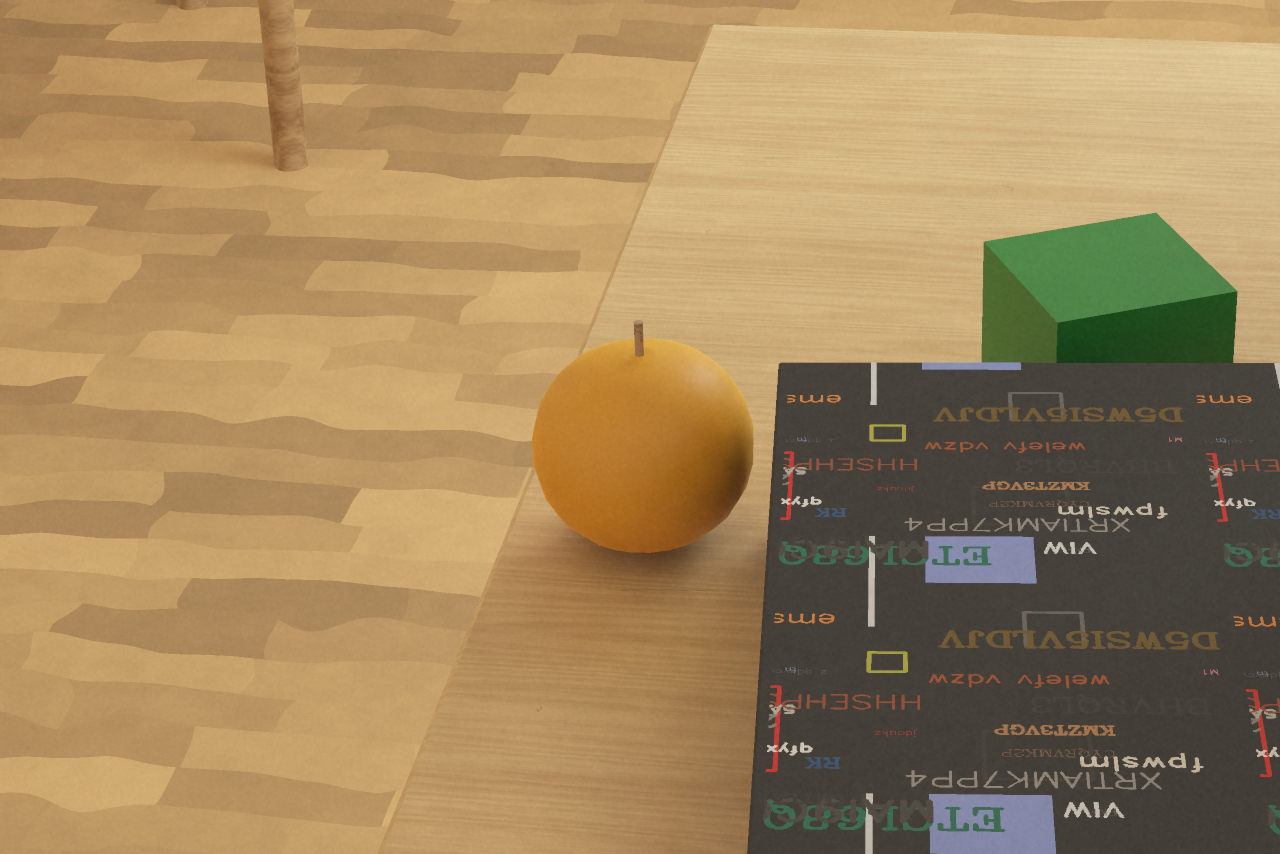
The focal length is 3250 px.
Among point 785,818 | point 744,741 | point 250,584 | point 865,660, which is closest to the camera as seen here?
point 785,818

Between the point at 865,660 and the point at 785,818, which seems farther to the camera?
the point at 865,660

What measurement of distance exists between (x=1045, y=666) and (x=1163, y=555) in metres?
0.059

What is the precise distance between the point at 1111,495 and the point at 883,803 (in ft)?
0.481

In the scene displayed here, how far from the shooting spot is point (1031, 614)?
78.5 centimetres

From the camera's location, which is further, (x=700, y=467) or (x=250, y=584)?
(x=250, y=584)

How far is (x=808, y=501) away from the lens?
32.90 inches

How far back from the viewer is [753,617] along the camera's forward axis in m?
0.888

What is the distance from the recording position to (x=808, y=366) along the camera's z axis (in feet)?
2.950

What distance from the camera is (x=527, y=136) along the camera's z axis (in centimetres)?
269.2

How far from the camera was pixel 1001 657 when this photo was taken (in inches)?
30.29

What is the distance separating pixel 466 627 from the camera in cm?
204.1

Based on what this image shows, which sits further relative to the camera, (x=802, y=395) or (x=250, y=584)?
(x=250, y=584)

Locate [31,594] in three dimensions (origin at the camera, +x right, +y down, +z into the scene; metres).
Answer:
(-0.392, 0.108, 2.093)

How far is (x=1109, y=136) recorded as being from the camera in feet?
3.789

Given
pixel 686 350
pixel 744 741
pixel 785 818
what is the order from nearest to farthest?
pixel 785 818
pixel 744 741
pixel 686 350

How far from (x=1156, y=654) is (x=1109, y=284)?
19.0cm

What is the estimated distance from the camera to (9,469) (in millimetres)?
2236

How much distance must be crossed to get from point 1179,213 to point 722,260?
15.7cm

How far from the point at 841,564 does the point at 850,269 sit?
0.277 m

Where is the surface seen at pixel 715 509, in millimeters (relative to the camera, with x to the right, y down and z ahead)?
(21, 23, 900)

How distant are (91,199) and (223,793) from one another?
84.6 centimetres

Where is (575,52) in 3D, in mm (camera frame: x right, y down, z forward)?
(-56, -328, 2844)
